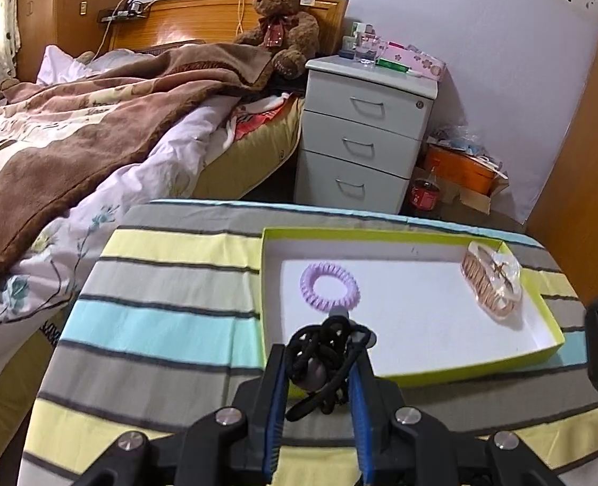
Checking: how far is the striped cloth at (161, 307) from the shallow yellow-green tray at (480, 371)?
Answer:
About 269 mm apart.
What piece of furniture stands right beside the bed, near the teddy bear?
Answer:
A set of drawers stands next to the bed.
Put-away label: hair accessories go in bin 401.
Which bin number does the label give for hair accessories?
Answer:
Bin 401
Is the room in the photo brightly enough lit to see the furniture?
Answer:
Yes, it is well lit.
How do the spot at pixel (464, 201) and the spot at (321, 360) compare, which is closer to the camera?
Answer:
The spot at (321, 360), it seems.
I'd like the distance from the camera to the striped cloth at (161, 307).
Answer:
257 mm from the camera.
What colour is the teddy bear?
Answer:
The teddy bear is brown.
